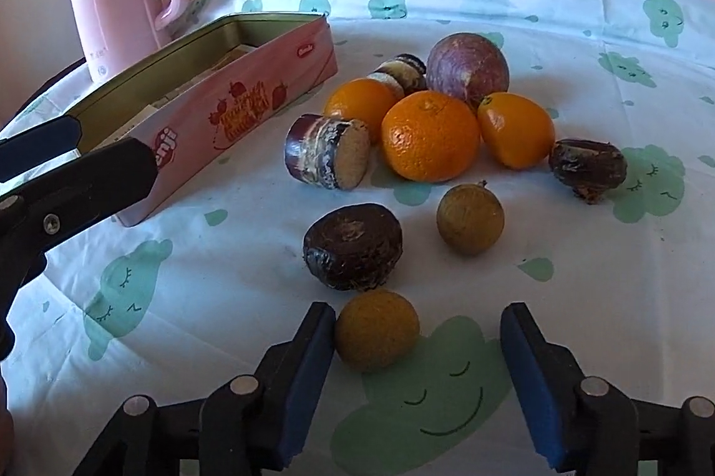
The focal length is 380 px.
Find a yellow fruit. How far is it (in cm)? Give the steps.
Position in the image: (377, 329)
Edges: (336, 346), (416, 312)
Size in the image = √((416 − 336)² + (346 − 312)²) = 87 px
True size ≈ 2.7 cm
Distance = focal length × true size ÷ size in the image = 380 × 2.7 ÷ 87 = 11.8 cm
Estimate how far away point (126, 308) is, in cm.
13.5
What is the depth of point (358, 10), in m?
0.371
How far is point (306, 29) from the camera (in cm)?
23.7
